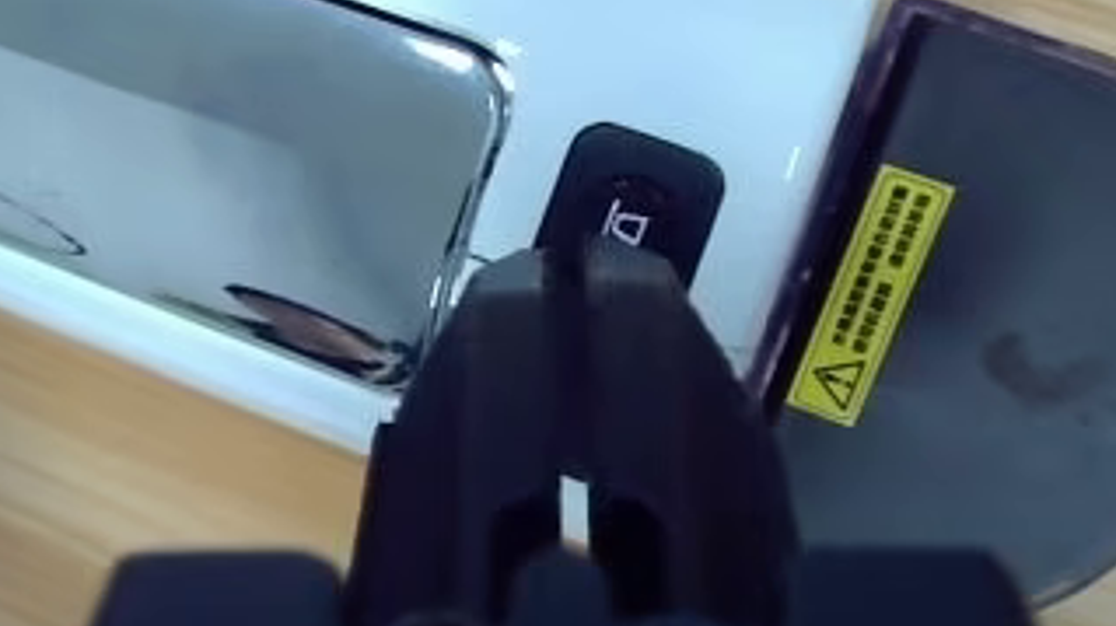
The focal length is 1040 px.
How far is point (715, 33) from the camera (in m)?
0.133
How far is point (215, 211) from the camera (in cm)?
14.5
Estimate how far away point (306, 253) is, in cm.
14.3
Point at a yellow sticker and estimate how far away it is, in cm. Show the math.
Position in the image: (904, 208)
Opposite edges: (819, 414), (919, 175)
Size in pixels = √((919 - 819)² + (414 - 175)²) = 259 px
Actual size ≈ 4.4 cm
Distance = focal length · actual size / size in pixels = 1040 · 4.4 / 259 = 17.7 cm
